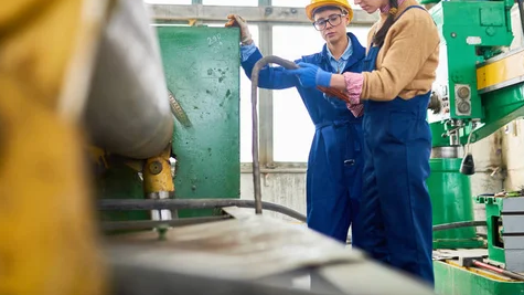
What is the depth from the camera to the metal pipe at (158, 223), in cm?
107.8
